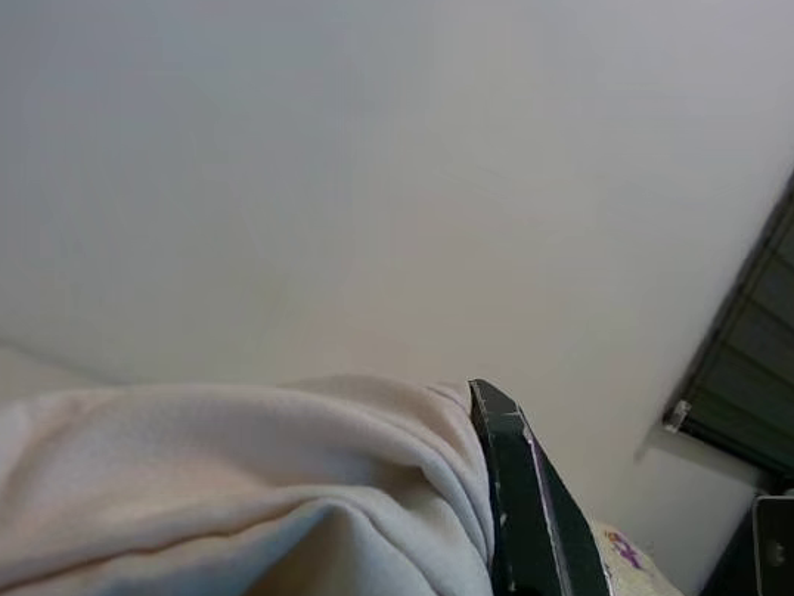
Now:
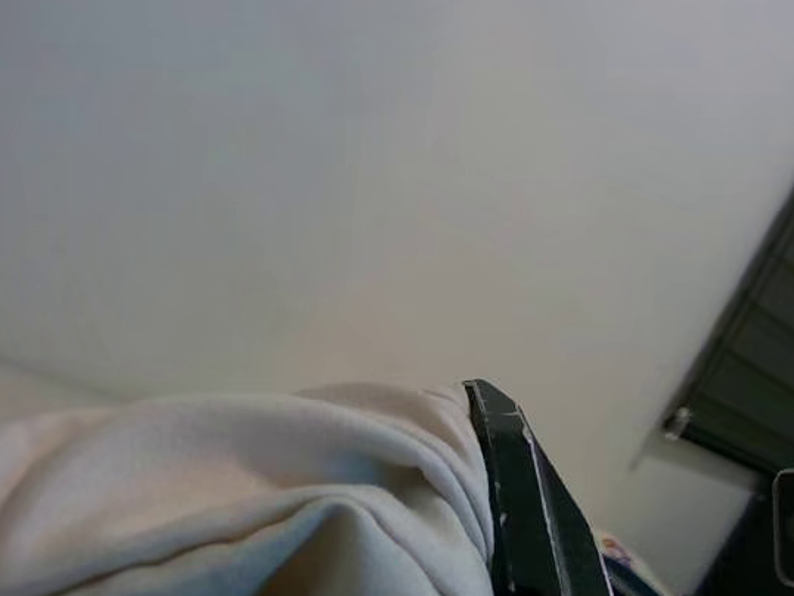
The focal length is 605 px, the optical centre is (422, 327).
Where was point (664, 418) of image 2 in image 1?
[665, 410]
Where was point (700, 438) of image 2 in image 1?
[700, 432]
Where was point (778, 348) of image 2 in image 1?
[776, 342]
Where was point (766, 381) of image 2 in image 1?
[765, 374]
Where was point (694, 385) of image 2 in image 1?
[693, 378]
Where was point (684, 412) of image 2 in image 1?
[682, 405]
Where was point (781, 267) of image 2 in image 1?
[776, 262]
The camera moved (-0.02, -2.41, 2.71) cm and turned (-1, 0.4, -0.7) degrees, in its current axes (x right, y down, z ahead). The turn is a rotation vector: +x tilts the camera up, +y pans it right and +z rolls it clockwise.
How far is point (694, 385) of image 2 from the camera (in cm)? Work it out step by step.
Match in image 1: (693, 378)
Lens distortion: small
With the camera's turn undone = (693, 378) rotated by (1, -0.4, 0.7) degrees = (687, 371)
Parallax in y = 371 - 385 = -14 px
Pixels from centre = 371 - 327 = 44 px
Depth = (focal length * move down - pixels from centre * move ahead) / parallax = (605 * (-2.41) - 44 * 2.71) / (-14) = (-1458.05 - 119.24) / (-14) = -1577.29 / (-14) = 112.7 cm
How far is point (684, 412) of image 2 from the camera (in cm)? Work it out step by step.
Match in image 1: (682, 405)
Lens distortion: small
With the camera's turn undone = (682, 405) rotated by (1, -0.4, 0.7) degrees = (676, 397)
Parallax in y = 397 - 412 = -15 px
Pixels from centre = 397 - 327 = 70 px
Depth = (focal length * move down - pixels from centre * move ahead) / parallax = (605 * (-2.41) - 70 * 2.71) / (-15) = (-1458.05 - 189.7) / (-15) = -1647.75 / (-15) = 109.8 cm
